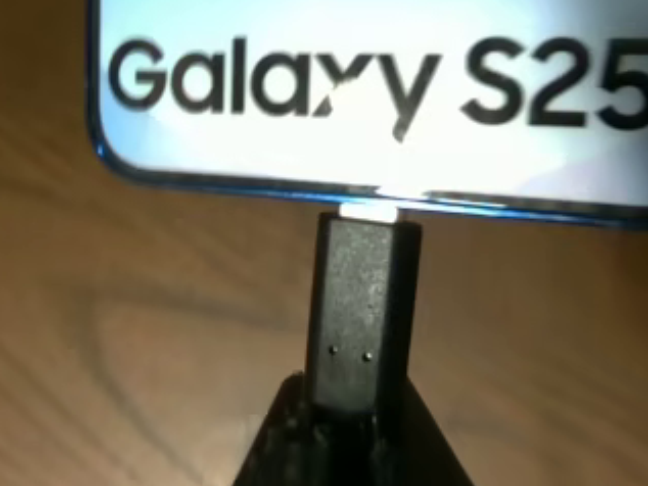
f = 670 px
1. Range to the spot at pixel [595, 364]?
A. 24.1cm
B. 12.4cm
A.
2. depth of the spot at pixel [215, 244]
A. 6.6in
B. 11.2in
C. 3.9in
B.
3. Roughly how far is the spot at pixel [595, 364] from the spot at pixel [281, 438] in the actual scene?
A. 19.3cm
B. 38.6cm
A.
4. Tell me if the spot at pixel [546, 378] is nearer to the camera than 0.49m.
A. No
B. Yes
B.
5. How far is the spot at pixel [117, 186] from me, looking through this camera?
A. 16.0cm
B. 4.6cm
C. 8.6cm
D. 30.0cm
D.
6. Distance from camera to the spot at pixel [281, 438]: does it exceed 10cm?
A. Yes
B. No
B.
